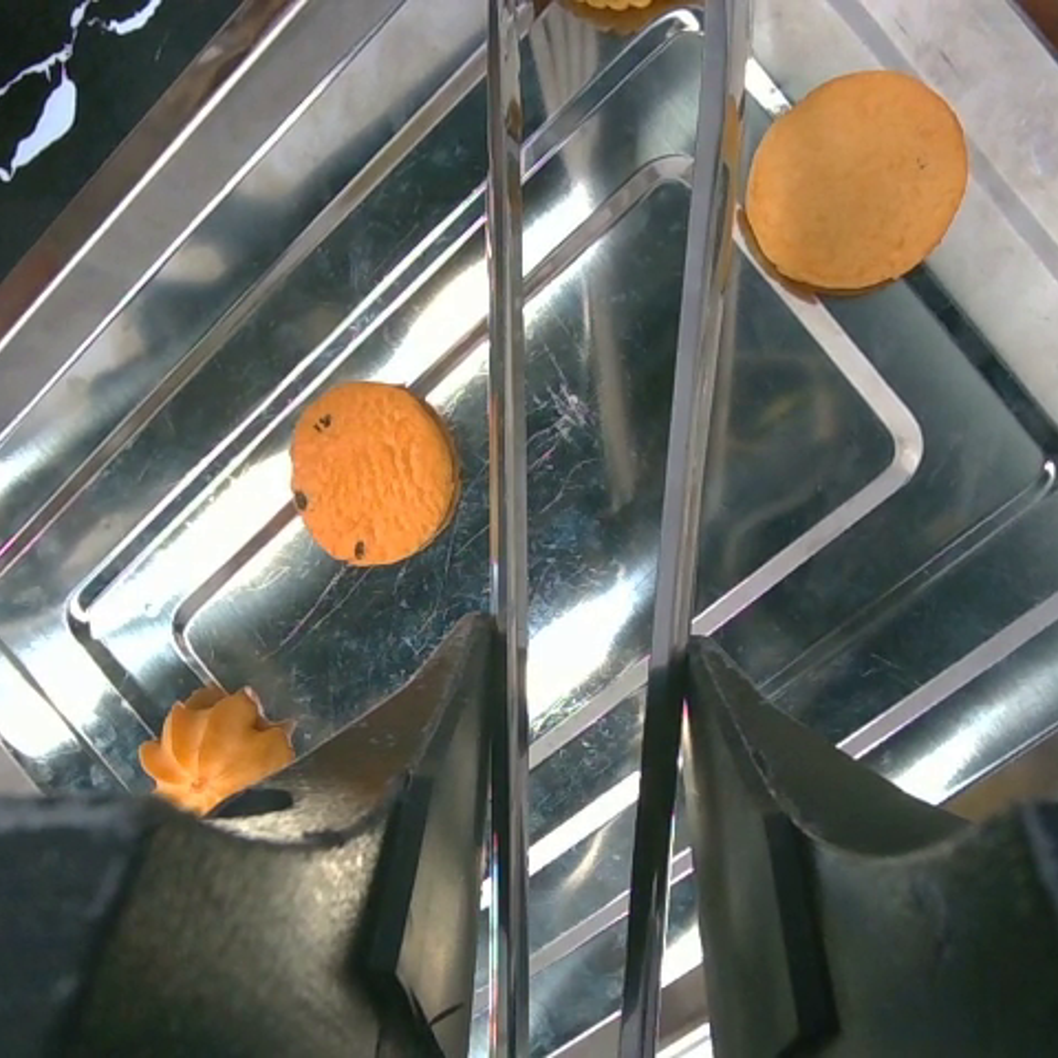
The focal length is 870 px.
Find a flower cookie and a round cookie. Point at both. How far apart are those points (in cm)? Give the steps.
Flower cookie: at (214, 743), depth ≈ 21.8 cm
Round cookie: at (373, 472), depth ≈ 20.2 cm
Gap in the image plane ≈ 8.1 cm
Depth gap = 21.8 - 20.2 = 1.6 cm
Total distance = sqrt(gap in the image plane^2 + depth gap^2) = sqrt(8.1^2 + 1.6^2) = 8.3 cm
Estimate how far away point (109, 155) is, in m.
0.210
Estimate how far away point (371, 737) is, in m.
0.093
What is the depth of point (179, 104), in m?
0.195
